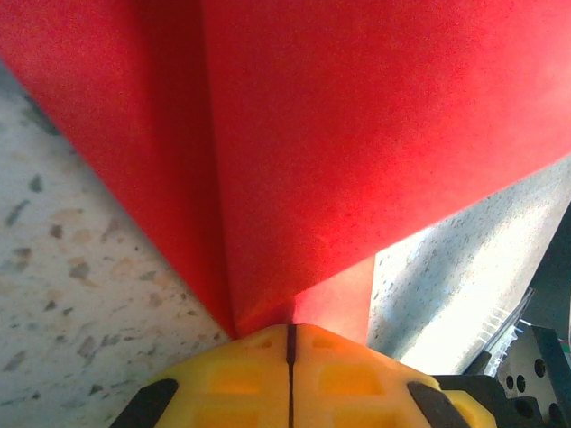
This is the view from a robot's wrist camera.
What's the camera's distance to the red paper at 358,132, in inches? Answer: About 3.0 inches.
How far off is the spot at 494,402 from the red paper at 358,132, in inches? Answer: About 4.5 inches.
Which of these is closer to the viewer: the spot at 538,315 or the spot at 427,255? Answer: The spot at 427,255.
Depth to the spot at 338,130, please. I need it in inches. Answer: About 2.8 inches.
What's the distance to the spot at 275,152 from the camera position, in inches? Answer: About 2.6 inches.
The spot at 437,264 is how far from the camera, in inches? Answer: About 6.5 inches.
